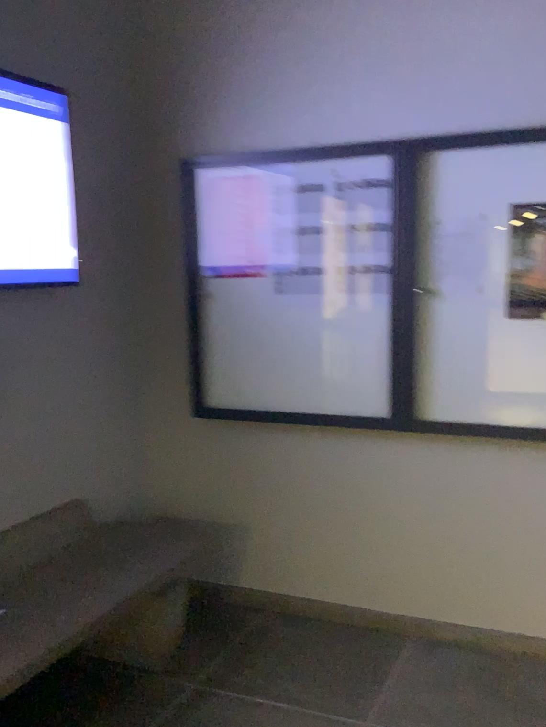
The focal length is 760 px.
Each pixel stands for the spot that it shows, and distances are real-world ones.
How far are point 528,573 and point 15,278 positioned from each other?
2210mm

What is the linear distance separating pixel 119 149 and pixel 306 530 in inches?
72.5

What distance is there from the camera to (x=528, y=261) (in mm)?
2796

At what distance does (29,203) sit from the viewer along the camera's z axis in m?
2.73

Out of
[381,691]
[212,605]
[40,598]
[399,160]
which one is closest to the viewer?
[40,598]

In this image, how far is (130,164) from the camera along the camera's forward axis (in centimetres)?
339

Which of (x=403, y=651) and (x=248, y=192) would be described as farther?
(x=248, y=192)

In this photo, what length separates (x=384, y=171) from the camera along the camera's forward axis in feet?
9.79

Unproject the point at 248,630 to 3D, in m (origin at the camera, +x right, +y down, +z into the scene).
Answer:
(-0.10, 1.13, 3.20)

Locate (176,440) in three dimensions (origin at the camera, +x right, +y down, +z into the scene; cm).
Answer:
(-45, 36, 356)

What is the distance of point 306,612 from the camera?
3.33 metres

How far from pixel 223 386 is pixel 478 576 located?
1.36m

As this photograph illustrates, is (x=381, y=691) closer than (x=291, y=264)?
Yes

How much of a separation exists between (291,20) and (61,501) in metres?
2.12

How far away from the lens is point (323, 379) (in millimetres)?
3217

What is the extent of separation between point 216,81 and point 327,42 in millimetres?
512

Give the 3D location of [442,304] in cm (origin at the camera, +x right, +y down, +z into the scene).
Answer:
(66, -23, 296)

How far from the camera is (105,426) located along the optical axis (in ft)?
10.8

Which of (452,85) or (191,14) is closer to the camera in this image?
(452,85)

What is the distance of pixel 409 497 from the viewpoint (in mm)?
3113

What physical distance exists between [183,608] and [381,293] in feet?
5.00

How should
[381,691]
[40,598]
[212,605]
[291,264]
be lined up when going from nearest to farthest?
[40,598] < [381,691] < [291,264] < [212,605]

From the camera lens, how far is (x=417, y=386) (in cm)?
304
